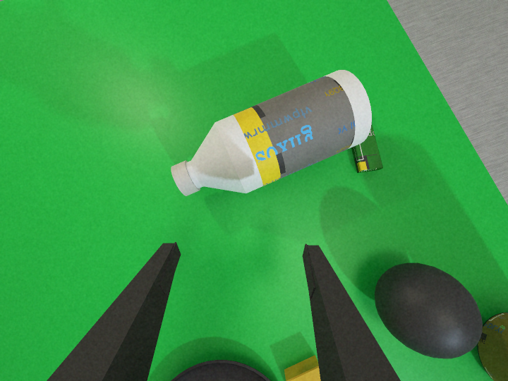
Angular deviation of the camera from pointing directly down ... 10°
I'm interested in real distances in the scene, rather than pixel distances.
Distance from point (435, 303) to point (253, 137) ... 172 mm
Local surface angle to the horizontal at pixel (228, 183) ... 64°
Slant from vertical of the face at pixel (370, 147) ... 90°
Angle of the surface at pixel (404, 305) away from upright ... 39°
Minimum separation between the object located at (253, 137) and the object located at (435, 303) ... 110 mm
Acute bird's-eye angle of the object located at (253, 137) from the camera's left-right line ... 24°
